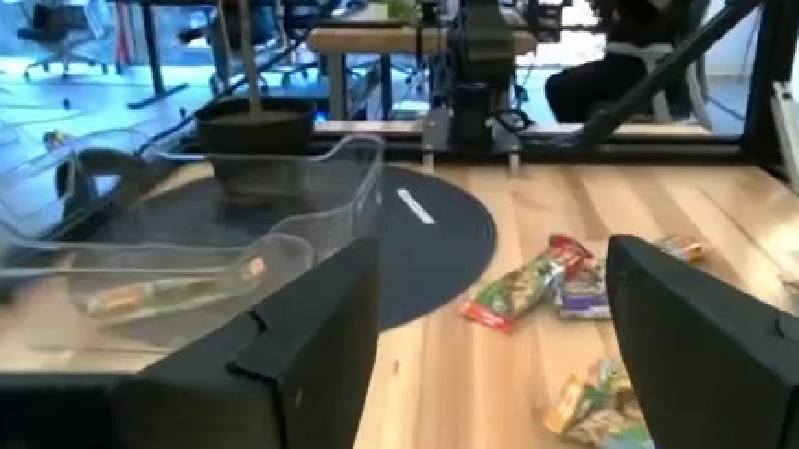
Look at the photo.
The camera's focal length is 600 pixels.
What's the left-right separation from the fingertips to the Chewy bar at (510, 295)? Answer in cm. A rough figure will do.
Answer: 4 cm right
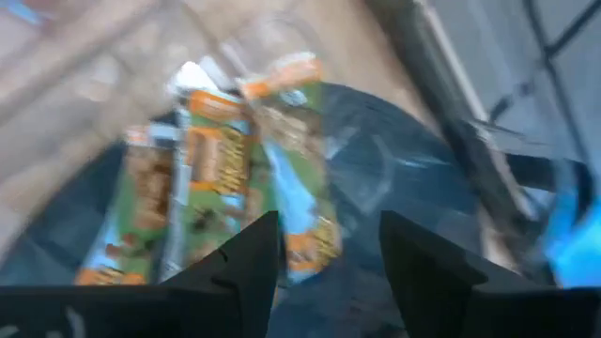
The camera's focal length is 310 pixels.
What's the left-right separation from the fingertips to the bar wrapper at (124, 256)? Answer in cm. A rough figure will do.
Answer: 10 cm left
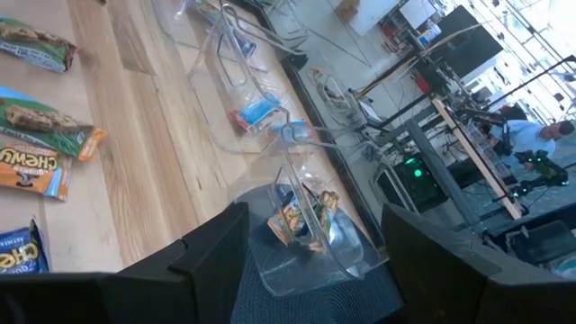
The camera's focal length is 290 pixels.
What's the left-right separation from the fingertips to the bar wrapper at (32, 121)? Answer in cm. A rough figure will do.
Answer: 21 cm left
